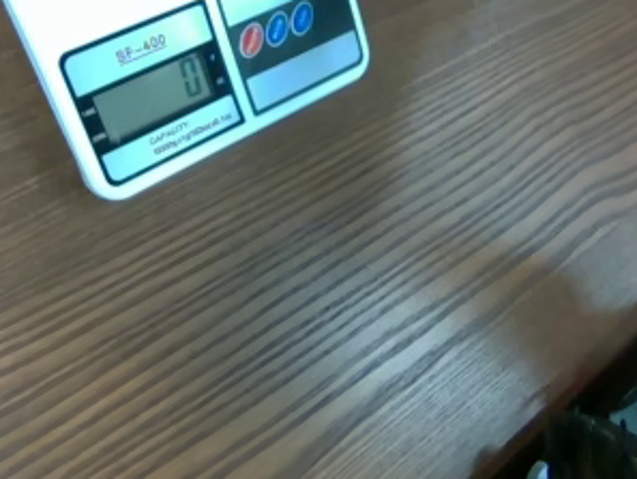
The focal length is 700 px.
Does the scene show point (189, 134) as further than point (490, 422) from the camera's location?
No

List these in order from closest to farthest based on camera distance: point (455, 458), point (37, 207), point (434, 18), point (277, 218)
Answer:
point (37, 207), point (277, 218), point (434, 18), point (455, 458)

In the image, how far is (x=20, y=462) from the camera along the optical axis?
27.1 cm

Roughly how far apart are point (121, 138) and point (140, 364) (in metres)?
0.10

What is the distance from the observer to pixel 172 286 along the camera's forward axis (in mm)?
302

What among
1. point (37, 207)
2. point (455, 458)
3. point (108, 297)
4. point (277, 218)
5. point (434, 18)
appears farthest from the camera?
point (455, 458)

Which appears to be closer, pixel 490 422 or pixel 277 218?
pixel 277 218

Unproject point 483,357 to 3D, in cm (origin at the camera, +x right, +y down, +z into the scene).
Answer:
(9.3, 6.7, 41.7)

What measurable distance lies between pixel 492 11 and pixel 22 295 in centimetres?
29.6

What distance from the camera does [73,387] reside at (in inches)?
11.05

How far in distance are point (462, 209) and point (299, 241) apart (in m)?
0.11

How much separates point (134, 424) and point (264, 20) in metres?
0.18

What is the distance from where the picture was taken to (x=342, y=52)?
32.4 centimetres

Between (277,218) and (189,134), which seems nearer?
(189,134)

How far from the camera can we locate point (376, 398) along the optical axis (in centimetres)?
37.4

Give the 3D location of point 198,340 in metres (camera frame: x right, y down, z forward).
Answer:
(-0.054, 0.045, 0.311)

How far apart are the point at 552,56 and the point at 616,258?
0.14 m

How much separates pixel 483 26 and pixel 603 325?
214mm

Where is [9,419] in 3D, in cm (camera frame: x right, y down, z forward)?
(-12.2, 7.1, 26.7)

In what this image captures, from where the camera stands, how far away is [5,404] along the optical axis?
26.5 centimetres

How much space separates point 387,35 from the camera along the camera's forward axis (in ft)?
1.18

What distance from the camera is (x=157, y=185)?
0.29m

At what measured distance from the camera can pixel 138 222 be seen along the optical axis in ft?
0.95
